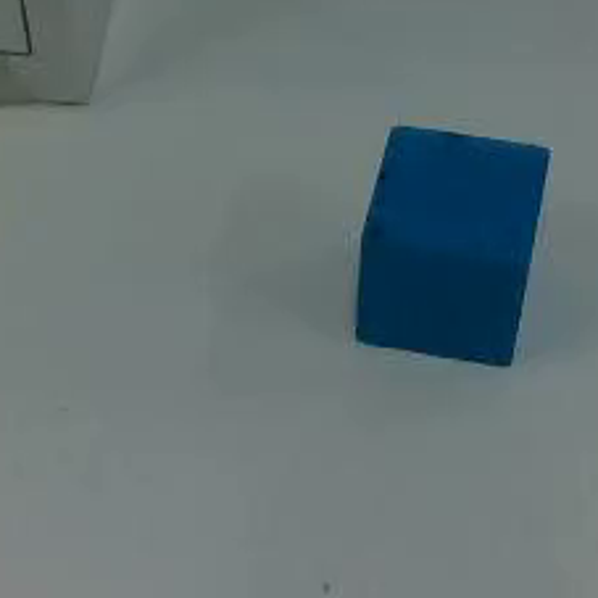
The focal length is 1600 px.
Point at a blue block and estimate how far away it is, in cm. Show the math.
Location: (454, 246)
Edges: (427, 356), (467, 136)
Span in pixels = sqrt((467 - 427)^2 + (356 - 136)^2) = 224 px
Physical span ≈ 6.9 cm
Depth = focal length * physical span / span in pixels = 1600 * 6.9 / 224 = 49.3 cm
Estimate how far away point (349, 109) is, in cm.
57.4
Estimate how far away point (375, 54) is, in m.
0.593
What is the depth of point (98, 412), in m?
0.485
